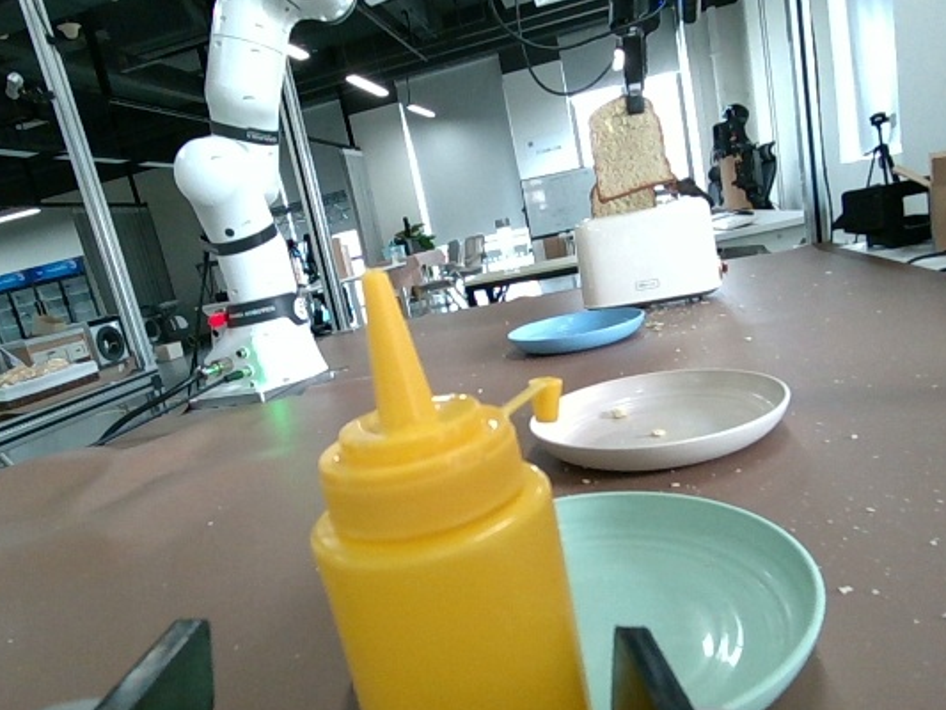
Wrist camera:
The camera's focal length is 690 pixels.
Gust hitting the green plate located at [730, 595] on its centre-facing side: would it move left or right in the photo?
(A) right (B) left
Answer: A
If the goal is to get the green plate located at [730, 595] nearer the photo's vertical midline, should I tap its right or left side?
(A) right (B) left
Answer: A
